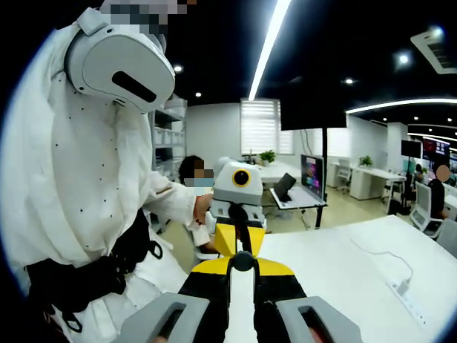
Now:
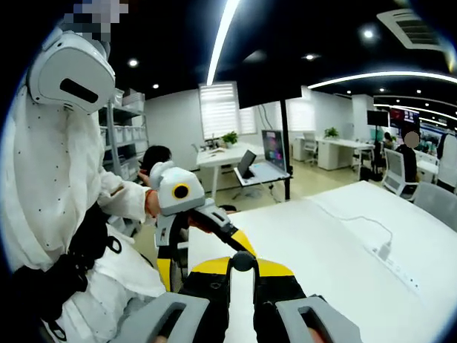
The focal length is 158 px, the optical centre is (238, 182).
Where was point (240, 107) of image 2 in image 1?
[282, 128]
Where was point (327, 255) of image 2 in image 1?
[349, 285]
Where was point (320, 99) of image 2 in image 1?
[357, 124]
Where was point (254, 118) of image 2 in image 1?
[293, 138]
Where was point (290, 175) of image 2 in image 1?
[325, 203]
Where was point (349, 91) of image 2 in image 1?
[385, 118]
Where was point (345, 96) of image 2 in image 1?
[381, 123]
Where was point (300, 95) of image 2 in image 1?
[343, 125]
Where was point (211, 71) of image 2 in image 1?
[254, 87]
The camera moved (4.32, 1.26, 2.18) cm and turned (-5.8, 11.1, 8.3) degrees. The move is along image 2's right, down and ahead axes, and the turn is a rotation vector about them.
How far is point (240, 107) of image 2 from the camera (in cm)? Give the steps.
Match in image 1: (282, 128)
Lens distortion: too large to triangulate
Depth ≈ 107.4 cm
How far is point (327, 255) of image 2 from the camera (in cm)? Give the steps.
Match in image 1: (349, 285)
Lens distortion: too large to triangulate
Depth ≈ 40.7 cm
